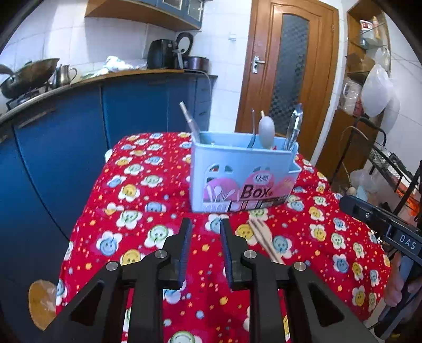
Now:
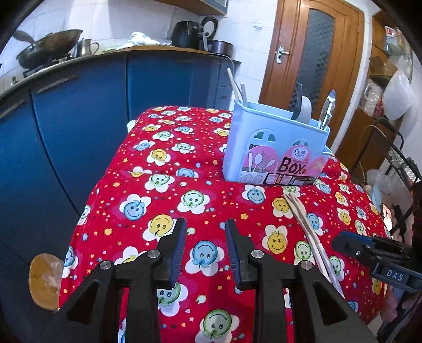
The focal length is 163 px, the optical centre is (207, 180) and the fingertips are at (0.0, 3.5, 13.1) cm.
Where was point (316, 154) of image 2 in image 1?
[281, 175]
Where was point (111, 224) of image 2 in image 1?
[90, 259]
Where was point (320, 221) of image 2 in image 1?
[288, 243]
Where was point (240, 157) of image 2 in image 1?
[200, 190]
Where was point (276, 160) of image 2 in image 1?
[236, 188]
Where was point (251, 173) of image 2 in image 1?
[213, 203]
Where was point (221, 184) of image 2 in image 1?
[185, 217]
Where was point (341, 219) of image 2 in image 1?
[314, 236]
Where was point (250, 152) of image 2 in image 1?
[208, 185]
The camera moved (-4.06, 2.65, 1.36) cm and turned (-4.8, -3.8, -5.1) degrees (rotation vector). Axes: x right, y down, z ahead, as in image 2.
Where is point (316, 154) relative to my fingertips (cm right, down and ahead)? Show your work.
Match in image 1: (281, 175)
Lens distortion: too large to triangulate
Estimated depth: about 21.7 cm
Right of the camera: about 17.5 cm
Down from the camera: about -4.3 cm
From the fingertips = (right, down, depth) - fingertips = (17.5, -4.3, 21.7) - (0.0, 3.5, 13.1) = (17.5, -7.8, 8.6) cm
Would the fingertips close on that exact spot? no
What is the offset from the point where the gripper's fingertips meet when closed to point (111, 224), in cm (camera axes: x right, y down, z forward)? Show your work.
Match in image 1: (90, 259)
Lens distortion: too large to triangulate
Estimated depth: about 15.8 cm
Right of the camera: about -10.9 cm
Down from the camera: about 5.0 cm
From the fingertips = (right, down, depth) - fingertips = (-10.9, 5.0, 15.8) - (0.0, 3.5, 13.1) = (-10.9, 1.5, 2.7) cm
Would the fingertips close on that exact spot? no
